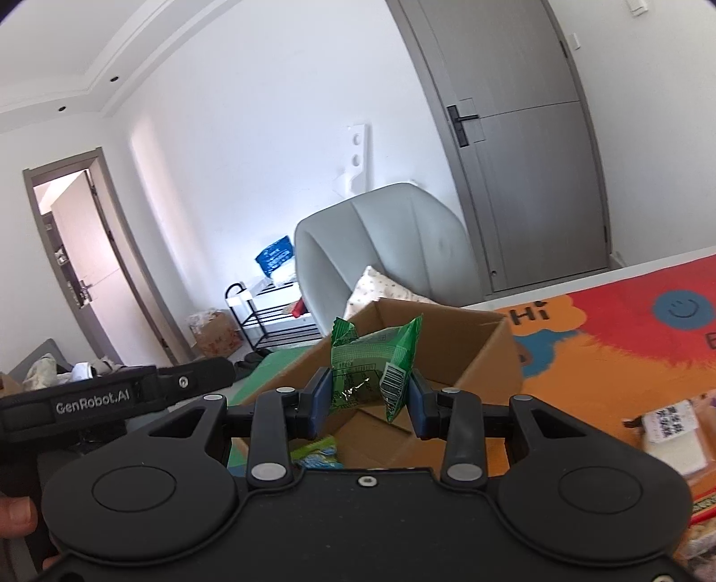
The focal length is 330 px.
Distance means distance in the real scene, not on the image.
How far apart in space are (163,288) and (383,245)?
7.496ft

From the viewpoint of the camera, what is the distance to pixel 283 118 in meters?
1.749

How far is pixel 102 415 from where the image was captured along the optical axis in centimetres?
10.0

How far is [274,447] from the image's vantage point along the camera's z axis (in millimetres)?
65

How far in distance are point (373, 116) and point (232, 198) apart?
3.523ft

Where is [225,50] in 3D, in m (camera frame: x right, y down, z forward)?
(-0.923, -1.578, 1.585)

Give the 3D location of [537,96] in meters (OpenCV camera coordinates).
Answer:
(0.900, -1.057, 1.383)

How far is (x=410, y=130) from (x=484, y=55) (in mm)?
610

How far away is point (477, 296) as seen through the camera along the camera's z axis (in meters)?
0.896

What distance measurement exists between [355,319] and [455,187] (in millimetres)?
1588

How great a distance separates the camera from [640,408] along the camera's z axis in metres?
0.212

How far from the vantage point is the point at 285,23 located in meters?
1.453

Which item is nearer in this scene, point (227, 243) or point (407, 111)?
point (407, 111)

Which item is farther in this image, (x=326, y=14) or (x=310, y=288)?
(x=326, y=14)

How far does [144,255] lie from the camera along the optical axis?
2.268 metres

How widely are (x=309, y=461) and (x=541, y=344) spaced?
0.925ft

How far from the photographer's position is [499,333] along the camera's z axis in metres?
0.234

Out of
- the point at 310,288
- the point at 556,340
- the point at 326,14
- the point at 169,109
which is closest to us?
the point at 556,340

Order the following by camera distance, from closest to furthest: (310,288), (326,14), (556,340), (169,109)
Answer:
(556,340), (310,288), (326,14), (169,109)

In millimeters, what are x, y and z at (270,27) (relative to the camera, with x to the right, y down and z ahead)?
(-588, -1618, 1477)

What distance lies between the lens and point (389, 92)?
1563mm

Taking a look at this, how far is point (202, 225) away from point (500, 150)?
2052 mm

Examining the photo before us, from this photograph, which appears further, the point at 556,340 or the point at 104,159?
the point at 104,159
